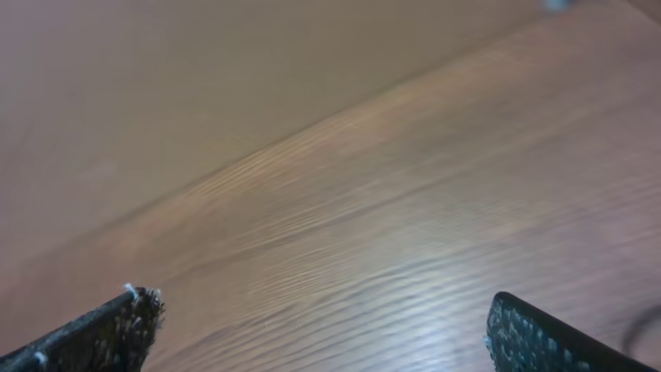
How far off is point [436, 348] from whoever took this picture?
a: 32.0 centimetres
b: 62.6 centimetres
a

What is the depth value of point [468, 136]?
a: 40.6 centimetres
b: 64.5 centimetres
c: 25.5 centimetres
a

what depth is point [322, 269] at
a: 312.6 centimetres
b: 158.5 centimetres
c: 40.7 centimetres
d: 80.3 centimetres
c

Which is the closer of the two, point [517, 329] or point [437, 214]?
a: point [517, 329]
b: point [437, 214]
a

